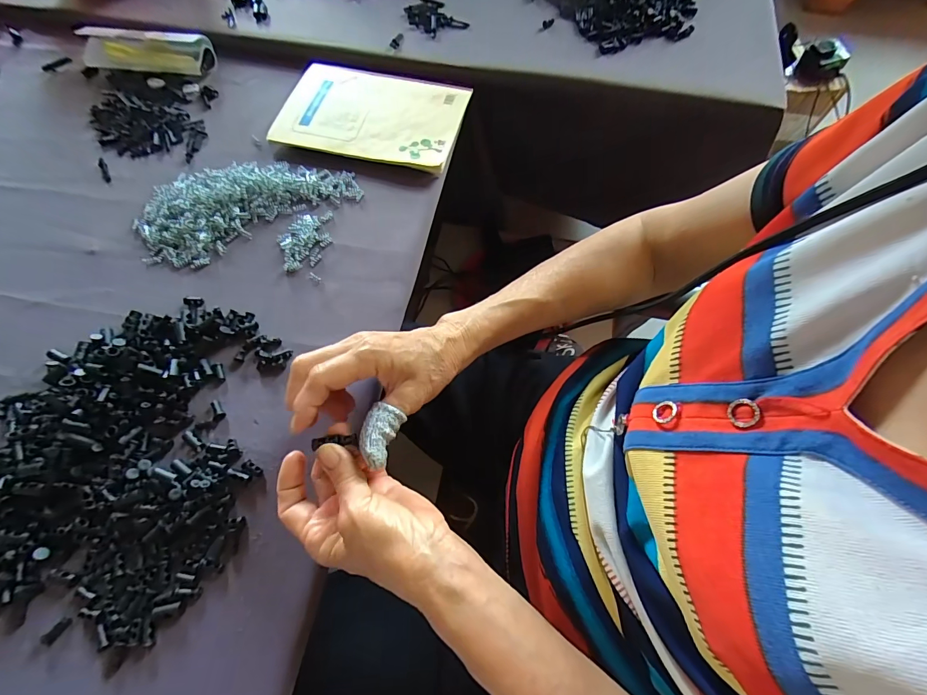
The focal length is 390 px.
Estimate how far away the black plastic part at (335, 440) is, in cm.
26.8
